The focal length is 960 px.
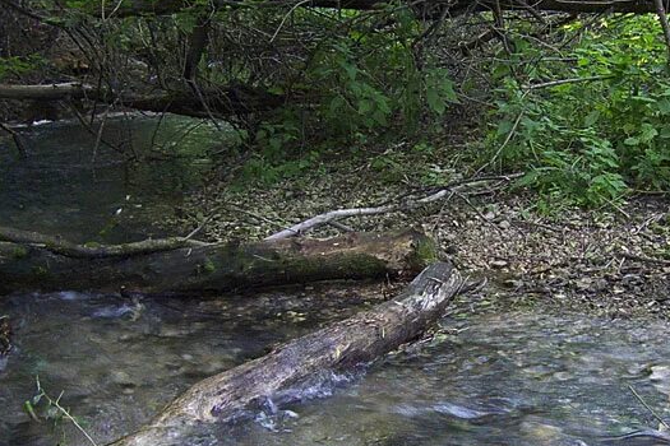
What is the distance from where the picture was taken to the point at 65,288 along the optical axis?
7013 mm

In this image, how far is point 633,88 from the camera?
25.3ft

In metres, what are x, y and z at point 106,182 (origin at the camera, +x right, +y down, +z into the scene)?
(-2.34, -0.39, 10.20)

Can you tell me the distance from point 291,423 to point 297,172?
15.4 ft

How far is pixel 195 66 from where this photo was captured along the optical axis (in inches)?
383

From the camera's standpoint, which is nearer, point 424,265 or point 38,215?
point 424,265

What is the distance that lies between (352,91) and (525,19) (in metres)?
1.74

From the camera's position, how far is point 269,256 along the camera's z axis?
7029 mm

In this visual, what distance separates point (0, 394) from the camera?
5.52m

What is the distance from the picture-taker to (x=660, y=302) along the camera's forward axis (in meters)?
6.27

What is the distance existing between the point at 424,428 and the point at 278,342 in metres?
1.59

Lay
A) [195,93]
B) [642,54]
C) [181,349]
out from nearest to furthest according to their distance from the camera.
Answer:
[181,349], [642,54], [195,93]

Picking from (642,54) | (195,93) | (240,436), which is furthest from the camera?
(195,93)

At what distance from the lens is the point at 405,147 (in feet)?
30.5

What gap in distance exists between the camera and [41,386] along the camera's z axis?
5601mm

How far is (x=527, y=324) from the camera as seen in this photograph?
6.22 metres

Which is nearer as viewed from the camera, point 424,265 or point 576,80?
point 424,265

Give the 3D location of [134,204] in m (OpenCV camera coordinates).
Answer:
(-1.89, -0.16, 9.37)

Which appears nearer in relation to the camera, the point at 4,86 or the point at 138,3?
the point at 138,3

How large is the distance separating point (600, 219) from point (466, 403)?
268cm

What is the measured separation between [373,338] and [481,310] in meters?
1.16

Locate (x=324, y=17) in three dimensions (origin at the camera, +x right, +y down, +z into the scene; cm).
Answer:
(-8, -186, 902)

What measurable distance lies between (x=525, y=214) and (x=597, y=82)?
4.87 feet
